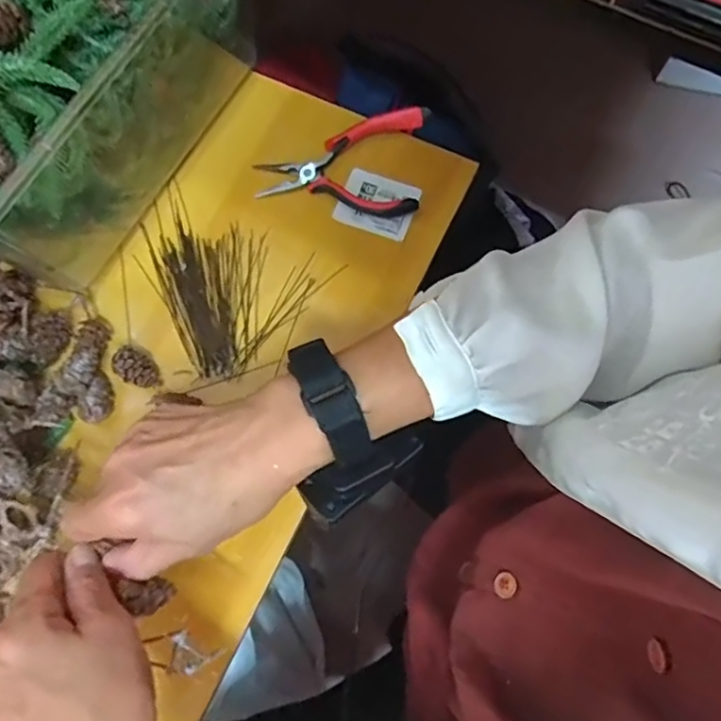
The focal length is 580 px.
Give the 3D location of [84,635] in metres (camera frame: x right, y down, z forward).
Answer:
(-0.123, 0.122, 0.256)

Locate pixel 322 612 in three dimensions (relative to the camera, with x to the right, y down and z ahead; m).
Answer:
(-0.054, 0.355, 0.814)

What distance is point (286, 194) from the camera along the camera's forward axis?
45.1 cm

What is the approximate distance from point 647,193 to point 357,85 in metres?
0.659

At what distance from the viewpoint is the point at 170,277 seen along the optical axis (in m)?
0.443

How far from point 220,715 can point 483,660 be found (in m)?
0.500

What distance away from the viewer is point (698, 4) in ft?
0.992

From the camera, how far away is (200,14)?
403 millimetres

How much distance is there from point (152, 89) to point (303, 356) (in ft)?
0.748

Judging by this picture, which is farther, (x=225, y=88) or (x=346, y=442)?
(x=225, y=88)

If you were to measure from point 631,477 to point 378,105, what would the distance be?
2.509 ft

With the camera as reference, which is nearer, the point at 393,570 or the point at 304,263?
the point at 304,263

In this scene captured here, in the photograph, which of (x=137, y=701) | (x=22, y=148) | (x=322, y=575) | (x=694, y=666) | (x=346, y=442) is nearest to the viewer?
(x=694, y=666)

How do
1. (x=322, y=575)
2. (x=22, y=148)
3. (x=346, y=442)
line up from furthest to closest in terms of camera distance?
(x=322, y=575)
(x=22, y=148)
(x=346, y=442)

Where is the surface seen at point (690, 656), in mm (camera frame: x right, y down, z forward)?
(128, 115, 224)

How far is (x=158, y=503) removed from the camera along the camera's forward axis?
10.83 inches

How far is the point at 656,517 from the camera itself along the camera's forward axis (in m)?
0.229

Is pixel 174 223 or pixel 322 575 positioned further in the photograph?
pixel 322 575

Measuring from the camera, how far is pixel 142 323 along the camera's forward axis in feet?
1.426

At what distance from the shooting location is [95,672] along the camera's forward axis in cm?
24.7

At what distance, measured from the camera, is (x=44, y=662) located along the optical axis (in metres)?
0.251

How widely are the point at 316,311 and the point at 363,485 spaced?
0.561ft

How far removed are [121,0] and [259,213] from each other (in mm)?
161
